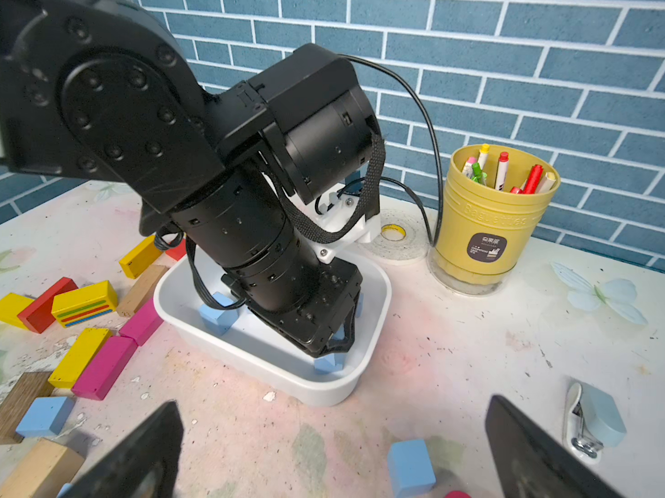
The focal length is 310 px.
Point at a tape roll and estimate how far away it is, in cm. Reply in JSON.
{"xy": [394, 237], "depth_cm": 50.5}
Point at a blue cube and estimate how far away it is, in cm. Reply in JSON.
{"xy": [410, 468], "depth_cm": 25.2}
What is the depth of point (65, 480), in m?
0.26
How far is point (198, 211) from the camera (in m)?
0.15
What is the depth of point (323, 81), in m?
0.16
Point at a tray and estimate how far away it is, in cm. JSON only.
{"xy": [324, 393], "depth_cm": 27.3}
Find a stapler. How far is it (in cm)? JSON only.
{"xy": [594, 419], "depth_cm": 26.6}
